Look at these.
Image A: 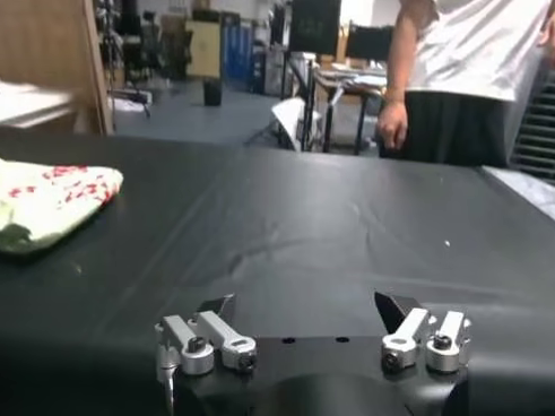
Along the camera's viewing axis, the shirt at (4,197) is 43.6 centimetres out.
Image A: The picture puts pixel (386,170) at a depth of 74.1 centimetres.
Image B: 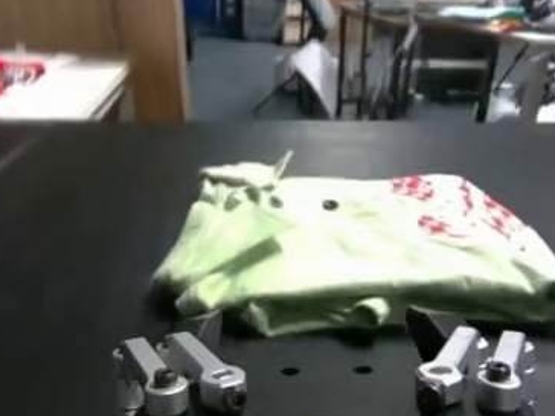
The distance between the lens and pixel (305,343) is 32.5 centimetres.
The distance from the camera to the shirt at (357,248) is 36.3 centimetres.
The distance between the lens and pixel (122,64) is 114.0 centimetres.
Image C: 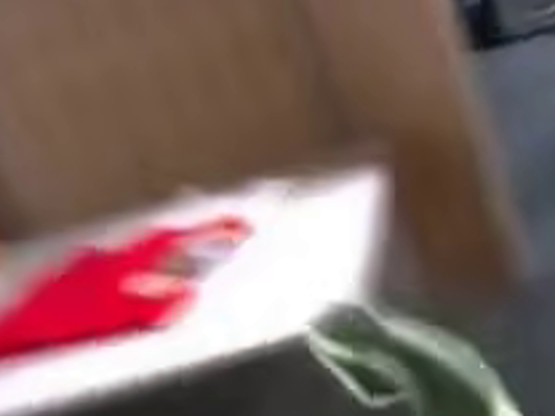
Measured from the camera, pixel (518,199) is 313.7 centimetres away.
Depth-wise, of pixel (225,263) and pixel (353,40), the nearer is pixel (225,263).
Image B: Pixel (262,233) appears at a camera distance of 37.4 centimetres.
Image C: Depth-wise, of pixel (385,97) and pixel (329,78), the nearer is pixel (385,97).
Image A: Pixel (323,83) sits 238.1 centimetres from the camera.
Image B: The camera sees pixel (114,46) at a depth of 147.8 centimetres.
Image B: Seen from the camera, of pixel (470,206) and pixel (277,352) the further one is pixel (470,206).
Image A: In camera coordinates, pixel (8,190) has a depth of 45.3 centimetres.
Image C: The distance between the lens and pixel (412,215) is 123.0 centimetres.
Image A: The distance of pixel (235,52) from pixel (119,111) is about 305.9 centimetres.
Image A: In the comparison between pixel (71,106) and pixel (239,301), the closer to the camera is pixel (239,301).
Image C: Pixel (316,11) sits 131.6 centimetres from the camera.
